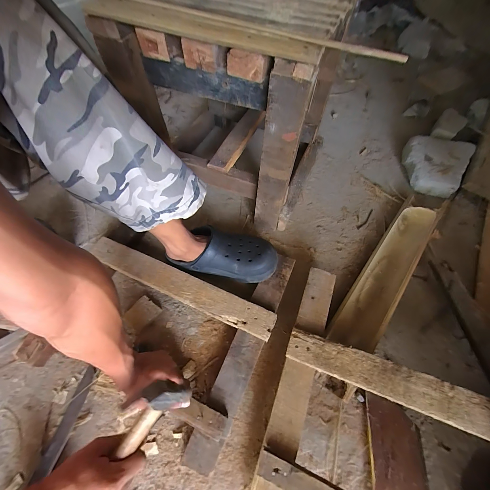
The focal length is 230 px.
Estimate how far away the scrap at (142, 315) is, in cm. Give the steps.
Endpoints: (154, 303), (126, 332)
Physical size ~ 9.2 cm
Size in the image = sqrt((154 - 126)**2 + (332 - 303)**2) = 40 px
Distance from the camera = focal length * physical size / size in the image = 230 * 9.2 / 40 = 52.9 cm
